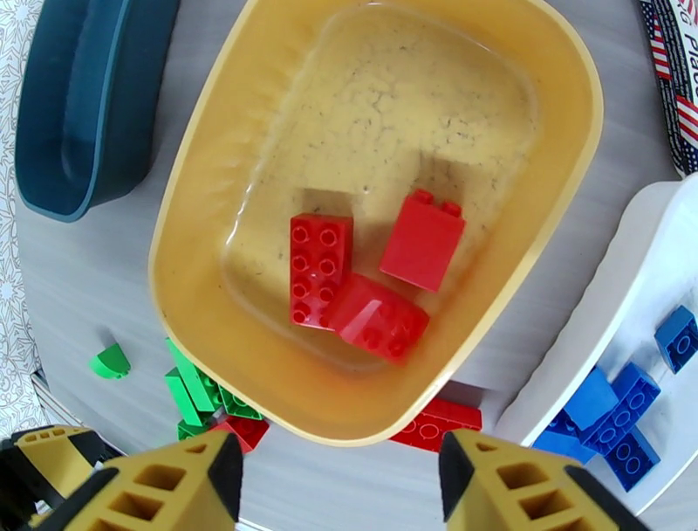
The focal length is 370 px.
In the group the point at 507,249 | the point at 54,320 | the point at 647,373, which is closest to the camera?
the point at 507,249

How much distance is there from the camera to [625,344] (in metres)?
0.18

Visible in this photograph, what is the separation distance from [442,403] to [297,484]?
0.566ft

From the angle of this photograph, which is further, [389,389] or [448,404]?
[448,404]

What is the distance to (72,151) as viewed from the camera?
263 millimetres

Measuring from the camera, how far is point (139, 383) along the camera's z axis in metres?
0.32

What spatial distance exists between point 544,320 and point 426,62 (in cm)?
16.4

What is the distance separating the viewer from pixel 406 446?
0.25 metres

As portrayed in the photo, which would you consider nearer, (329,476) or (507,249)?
(507,249)

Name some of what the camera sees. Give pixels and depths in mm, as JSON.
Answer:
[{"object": "teal tray", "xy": [52, 175], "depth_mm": 254}, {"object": "white tray", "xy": [646, 262], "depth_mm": 116}, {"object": "yellow tray", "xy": [174, 262], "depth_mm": 197}]

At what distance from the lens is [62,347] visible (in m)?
0.36

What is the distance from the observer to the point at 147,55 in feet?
0.61

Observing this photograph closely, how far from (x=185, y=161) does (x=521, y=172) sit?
17.4 centimetres

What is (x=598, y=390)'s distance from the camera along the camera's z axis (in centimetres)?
16.6

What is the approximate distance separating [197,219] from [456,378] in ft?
0.62

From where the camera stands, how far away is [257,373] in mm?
203

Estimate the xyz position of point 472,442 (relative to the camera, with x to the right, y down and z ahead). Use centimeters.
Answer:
(3.1, 4.2, 8.0)

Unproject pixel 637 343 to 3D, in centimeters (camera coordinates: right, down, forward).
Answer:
(19.4, 4.9, 18.0)
